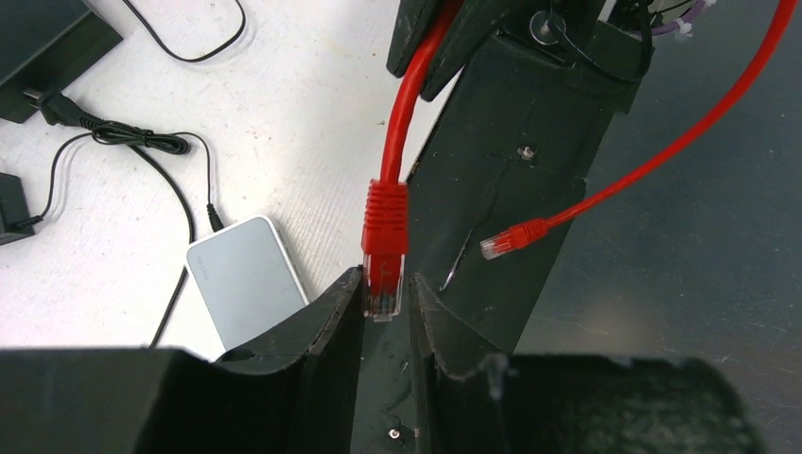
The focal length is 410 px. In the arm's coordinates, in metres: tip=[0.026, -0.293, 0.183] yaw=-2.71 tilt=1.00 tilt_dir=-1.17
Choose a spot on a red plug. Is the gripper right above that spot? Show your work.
Red plug: at (385, 232)
Where the gripper would land: (384, 278)
Offset right in the picture ≈ 0.000 m
Offset up in the picture ≈ 0.013 m
Picture right, in the arm's axes = (cos(yaw), sin(yaw)) = (cos(-2.71), sin(-2.71)) = (-0.908, -0.418)
Picture up, in the arm's axes = (-sin(yaw), cos(yaw)) = (0.418, -0.908)
Move = offset right × picture right + offset up × picture up = 0.000 × (-0.908, -0.418) + 0.013 × (0.418, -0.908) = (0.005, -0.012) m
New position = tip + move = (0.026, -0.293) + (0.005, -0.012) = (0.031, -0.305) m
Length of the move = √(0.005² + (-0.012)²) = 0.013 m
Lined up (within 0.02 m)? 0.013 < 0.02, so yes
